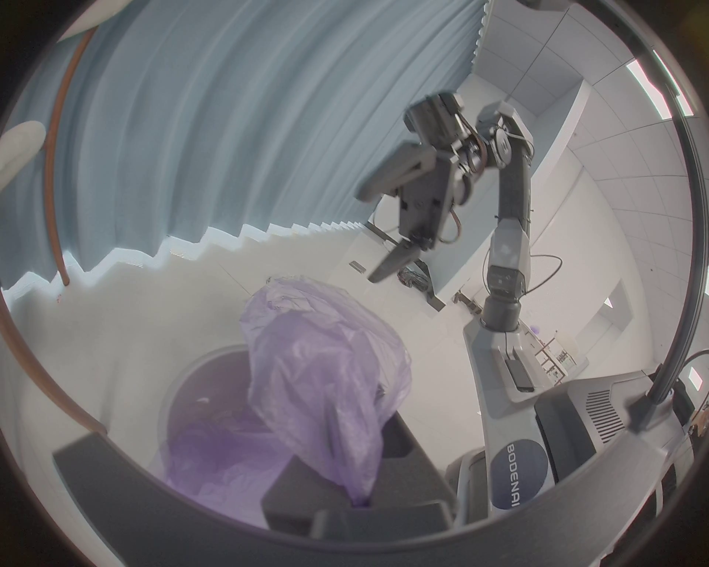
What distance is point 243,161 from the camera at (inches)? 22.3 inches.
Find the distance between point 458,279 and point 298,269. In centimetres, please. It comes to 124.6 centimetres.
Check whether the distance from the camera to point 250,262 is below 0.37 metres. no
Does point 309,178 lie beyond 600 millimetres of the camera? yes
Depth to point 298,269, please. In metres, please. Depth: 0.878 metres.
